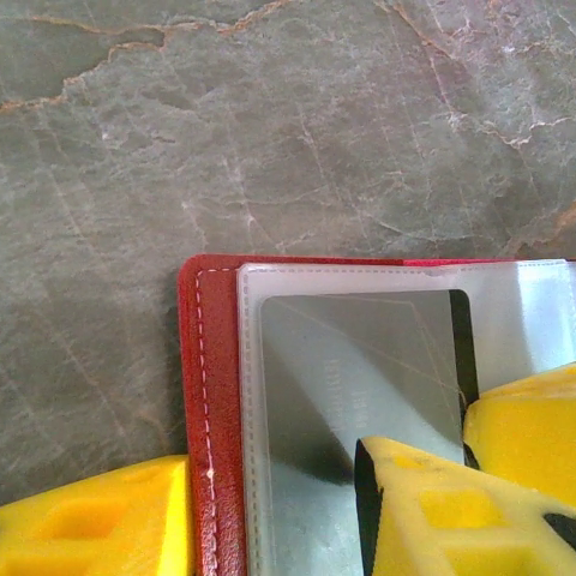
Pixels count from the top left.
**Question:** How far past the fingertips, in the pointing direction, is the silvery grey plastic card at <360, 372>? [cm]
**Answer:** 1.2 cm

**Question:** aligned with the silvery grey plastic card at <360, 372> within 4 cm?
(A) No (B) Yes
**Answer:** B

**Question:** What lateral and vertical jog brings the TCP onto the line toward the red leather-look folding card holder at <213, 395>? [cm]
**Answer:** left 1.3 cm, up 1.7 cm

**Question:** distance from camera to the red leather-look folding card holder at <213, 395>?
(A) 3.9 cm (B) 5.8 cm (C) 2.6 cm (D) 8.6 cm
**Answer:** D

